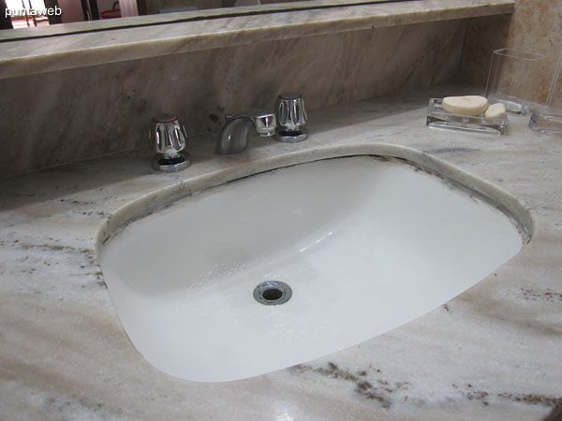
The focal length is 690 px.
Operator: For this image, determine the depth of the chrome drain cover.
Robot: About 33.4 inches.
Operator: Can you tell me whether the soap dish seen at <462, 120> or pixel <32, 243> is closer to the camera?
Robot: Pixel <32, 243>.
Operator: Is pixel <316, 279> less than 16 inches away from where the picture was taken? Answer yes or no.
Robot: No.
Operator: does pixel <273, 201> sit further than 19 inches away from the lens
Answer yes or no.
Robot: Yes.
